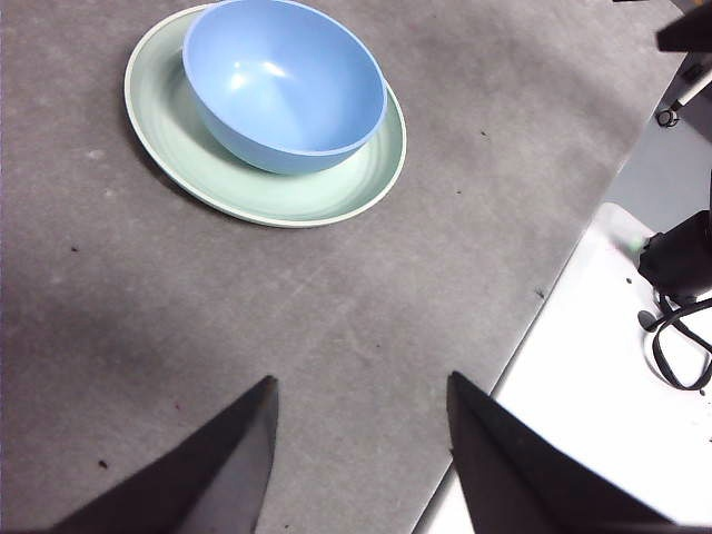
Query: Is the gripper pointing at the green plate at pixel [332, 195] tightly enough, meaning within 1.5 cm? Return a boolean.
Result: false
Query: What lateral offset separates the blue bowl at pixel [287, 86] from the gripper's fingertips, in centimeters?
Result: 6 cm to the left
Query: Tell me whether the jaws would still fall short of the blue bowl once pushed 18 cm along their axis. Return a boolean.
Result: true
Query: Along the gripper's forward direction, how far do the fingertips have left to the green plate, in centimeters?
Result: ~27 cm
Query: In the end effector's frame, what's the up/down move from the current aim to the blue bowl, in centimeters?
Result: 7 cm up
